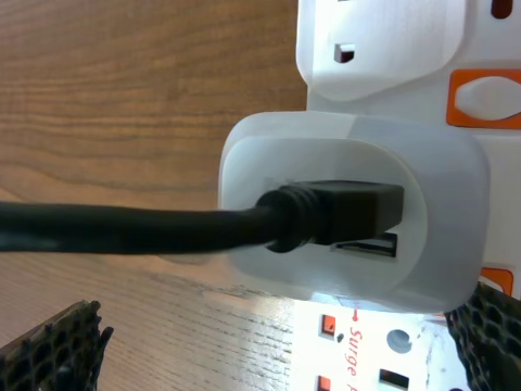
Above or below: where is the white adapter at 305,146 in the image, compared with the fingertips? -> Above.
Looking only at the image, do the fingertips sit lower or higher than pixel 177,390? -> Higher.
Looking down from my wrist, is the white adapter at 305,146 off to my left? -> No.
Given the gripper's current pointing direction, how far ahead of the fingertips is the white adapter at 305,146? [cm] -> 0.8
